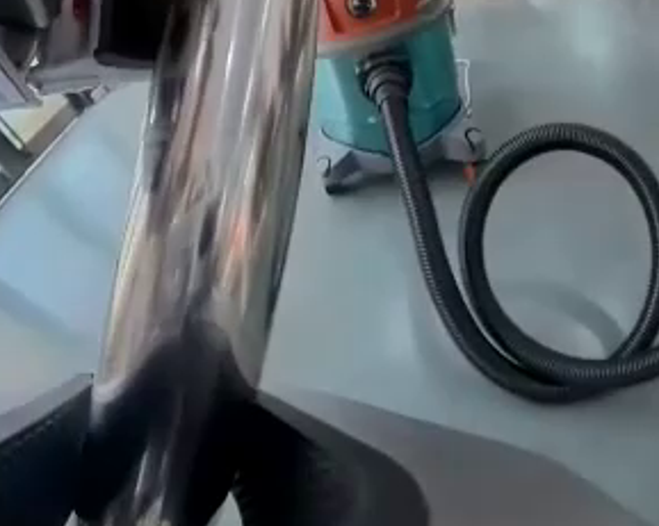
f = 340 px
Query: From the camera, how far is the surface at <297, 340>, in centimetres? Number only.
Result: 60.4
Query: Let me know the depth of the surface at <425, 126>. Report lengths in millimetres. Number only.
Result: 657
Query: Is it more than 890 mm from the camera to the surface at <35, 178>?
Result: yes
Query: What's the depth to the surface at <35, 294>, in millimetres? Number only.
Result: 841
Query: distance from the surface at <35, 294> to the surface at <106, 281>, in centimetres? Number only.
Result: 33.9
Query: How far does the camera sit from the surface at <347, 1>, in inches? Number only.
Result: 18.6
